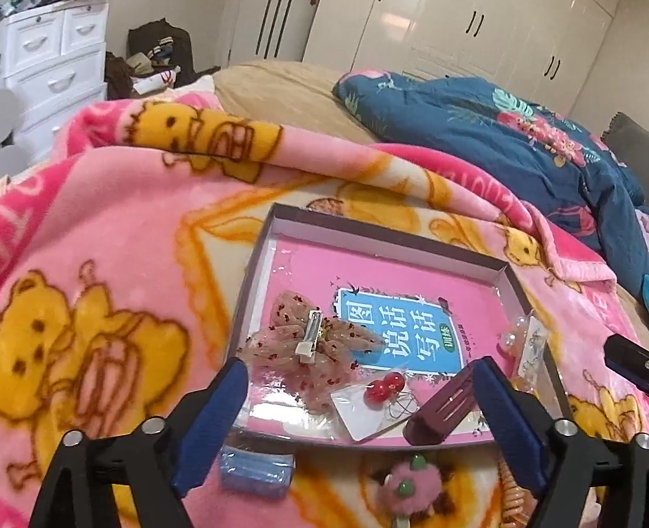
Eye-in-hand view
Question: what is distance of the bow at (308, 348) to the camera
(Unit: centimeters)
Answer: roughly 21.2 centimeters

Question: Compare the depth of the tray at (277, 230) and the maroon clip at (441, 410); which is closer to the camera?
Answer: the maroon clip

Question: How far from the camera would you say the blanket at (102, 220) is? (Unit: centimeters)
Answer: roughly 28.3 centimeters

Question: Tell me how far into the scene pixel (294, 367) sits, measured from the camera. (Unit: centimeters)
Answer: roughly 21.1 centimeters

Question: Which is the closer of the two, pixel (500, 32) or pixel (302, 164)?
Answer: pixel (302, 164)

